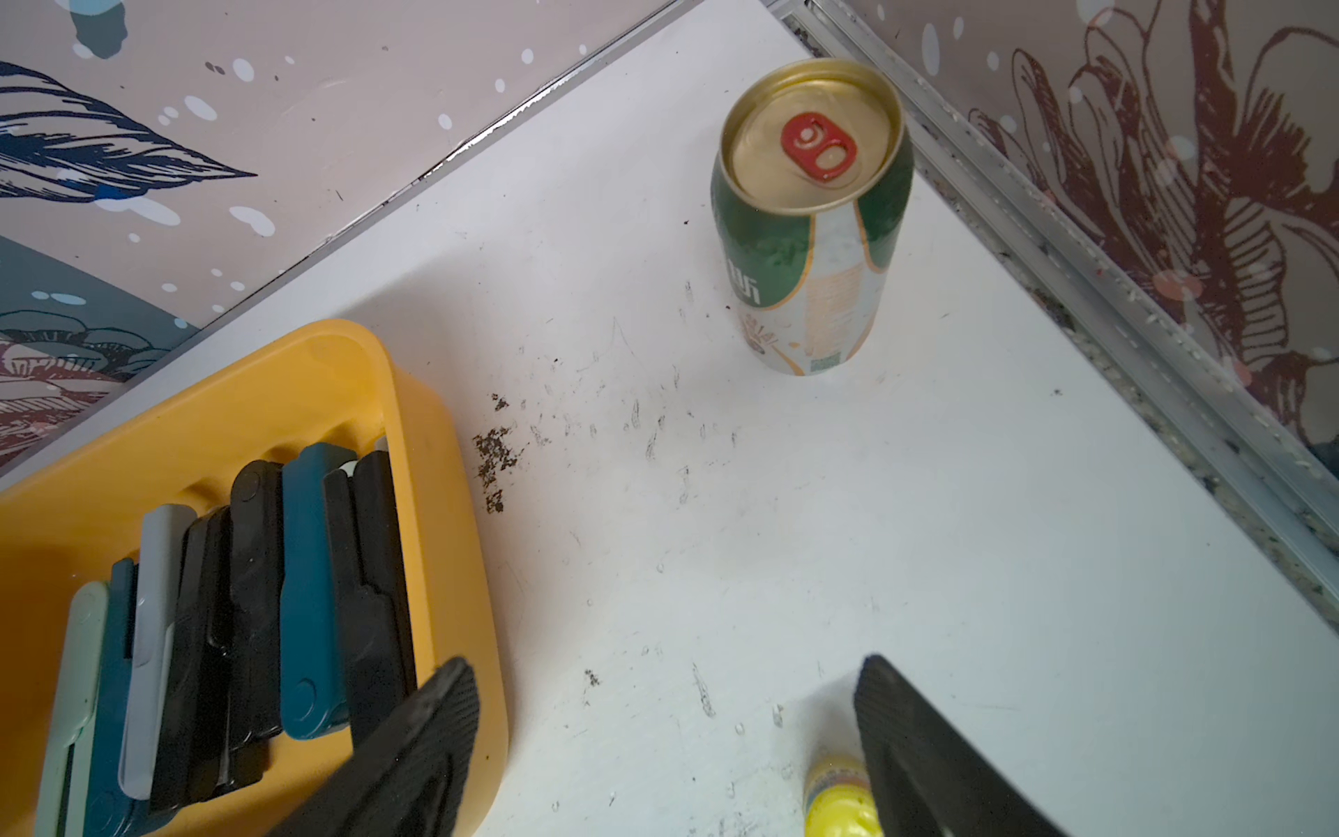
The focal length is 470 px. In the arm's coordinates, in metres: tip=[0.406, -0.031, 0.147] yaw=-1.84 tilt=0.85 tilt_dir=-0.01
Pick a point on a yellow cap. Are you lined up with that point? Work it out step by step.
Yellow cap: at (842, 803)
Spot straight below the gripper: (750, 634)
Error right in the image ≈ 0.033 m
Error up in the image ≈ -0.048 m
Image right, in the arm's axes = (cos(yaw), sin(yaw)) = (cos(-1.84), sin(-1.84)) = (-0.266, -0.964)
Image up, in the arm's axes = (-sin(yaw), cos(yaw)) = (0.964, -0.266)
Move = error right × image right + error up × image up = 0.033 × (-0.266, -0.964) + (-0.048) × (0.964, -0.266) = (-0.055, -0.019) m
Target = tip + move = (0.406, -0.031) + (-0.055, -0.019) = (0.351, -0.050) m
Distance to move = √((-0.055)² + (-0.019)²) = 0.058 m
Lined up (within 0.02 m)? 0.058 ≥ 0.02, so no
